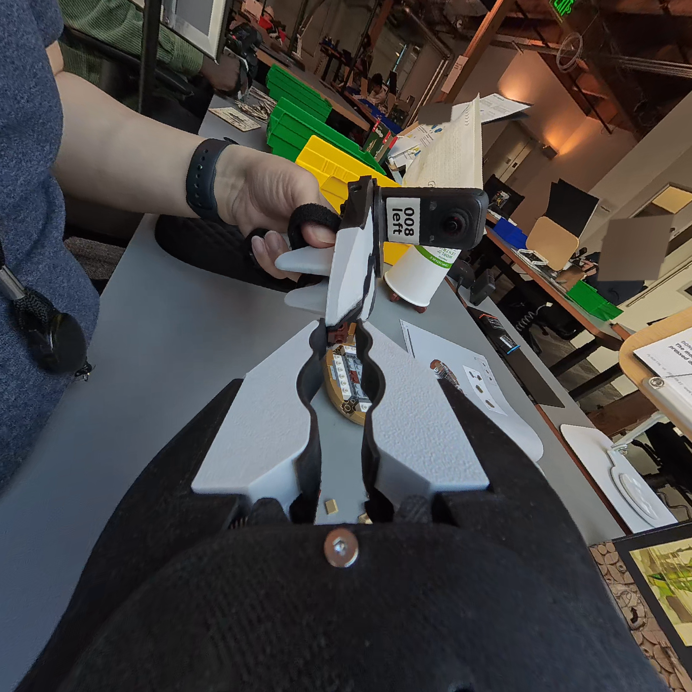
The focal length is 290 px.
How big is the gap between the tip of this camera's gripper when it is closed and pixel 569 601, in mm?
125

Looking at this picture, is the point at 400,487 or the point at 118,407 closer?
the point at 400,487

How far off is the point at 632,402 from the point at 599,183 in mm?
3924

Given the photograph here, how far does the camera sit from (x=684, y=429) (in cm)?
34.4

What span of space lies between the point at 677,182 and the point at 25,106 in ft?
18.628

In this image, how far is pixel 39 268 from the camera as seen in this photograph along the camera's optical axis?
5.69 inches

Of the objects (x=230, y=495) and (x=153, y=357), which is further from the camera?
(x=153, y=357)

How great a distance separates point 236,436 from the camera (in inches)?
2.96

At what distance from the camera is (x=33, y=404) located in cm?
14.3

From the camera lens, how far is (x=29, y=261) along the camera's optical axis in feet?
0.466

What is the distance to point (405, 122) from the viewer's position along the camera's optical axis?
3.804 metres

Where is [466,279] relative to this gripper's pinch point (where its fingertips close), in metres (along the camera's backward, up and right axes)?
(-0.579, 0.155, 0.307)

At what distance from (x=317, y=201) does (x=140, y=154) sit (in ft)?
0.483

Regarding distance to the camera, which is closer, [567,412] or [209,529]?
[209,529]

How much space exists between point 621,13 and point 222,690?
701.4 cm

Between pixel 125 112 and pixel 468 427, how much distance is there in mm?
330

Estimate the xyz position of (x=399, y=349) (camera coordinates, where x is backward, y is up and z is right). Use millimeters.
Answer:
(-109, -1, 20)

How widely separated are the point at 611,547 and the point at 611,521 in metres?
0.095

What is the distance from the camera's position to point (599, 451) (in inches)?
18.61

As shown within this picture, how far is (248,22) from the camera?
10.687 feet

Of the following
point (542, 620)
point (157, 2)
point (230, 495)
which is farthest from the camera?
point (157, 2)

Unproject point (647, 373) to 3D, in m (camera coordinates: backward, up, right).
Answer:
(-0.387, -0.036, 0.401)

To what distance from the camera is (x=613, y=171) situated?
417.2cm

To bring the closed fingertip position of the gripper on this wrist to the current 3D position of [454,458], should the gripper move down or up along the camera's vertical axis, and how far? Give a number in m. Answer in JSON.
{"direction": "down", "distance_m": 0.040}

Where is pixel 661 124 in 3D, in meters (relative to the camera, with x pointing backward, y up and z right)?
(-3.792, 2.897, 4.126)

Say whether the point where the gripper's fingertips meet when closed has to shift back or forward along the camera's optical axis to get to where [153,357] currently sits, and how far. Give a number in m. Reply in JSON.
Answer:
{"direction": "forward", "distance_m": 0.065}

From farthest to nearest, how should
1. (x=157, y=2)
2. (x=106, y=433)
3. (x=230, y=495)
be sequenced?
(x=157, y=2) > (x=106, y=433) > (x=230, y=495)
